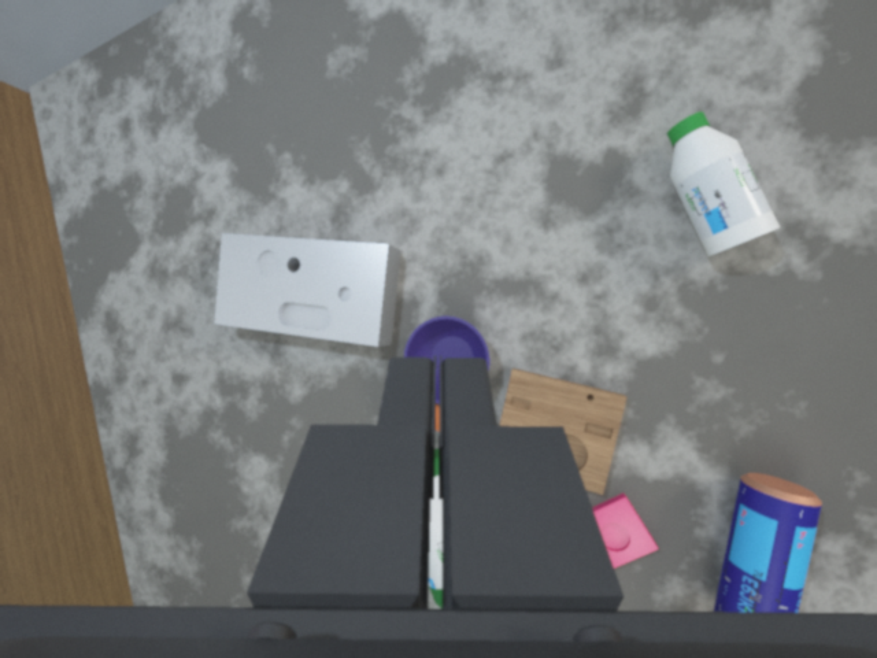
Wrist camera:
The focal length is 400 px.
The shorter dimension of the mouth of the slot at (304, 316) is 2.8 cm.
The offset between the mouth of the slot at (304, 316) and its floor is 0.8 cm.
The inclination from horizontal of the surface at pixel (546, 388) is 0°.
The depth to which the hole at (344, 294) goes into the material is 0.6 cm.
